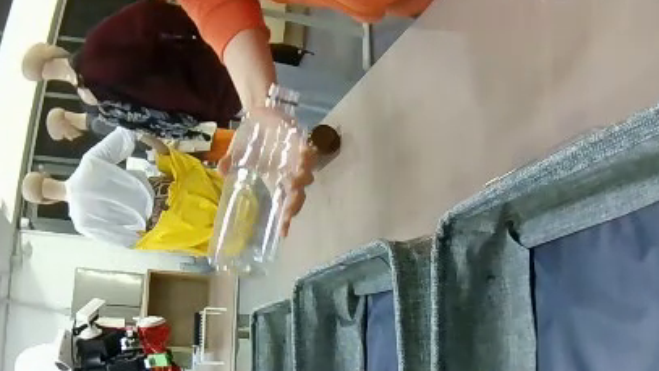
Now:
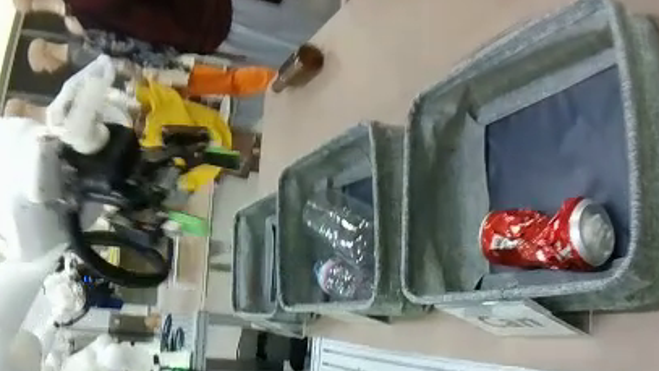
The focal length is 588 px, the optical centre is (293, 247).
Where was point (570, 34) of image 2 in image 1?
[647, 152]
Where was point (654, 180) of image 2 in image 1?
out of view
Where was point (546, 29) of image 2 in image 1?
[613, 145]
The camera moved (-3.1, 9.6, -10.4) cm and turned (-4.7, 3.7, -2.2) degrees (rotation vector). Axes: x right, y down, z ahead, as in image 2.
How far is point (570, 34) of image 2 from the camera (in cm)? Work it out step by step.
In image 1: (647, 152)
Lens distortion: too large to triangulate
Estimated depth ~ 41.2 cm
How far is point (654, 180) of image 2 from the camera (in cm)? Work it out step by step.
In image 1: out of view, so can't triangulate
Estimated depth ~ 33.6 cm
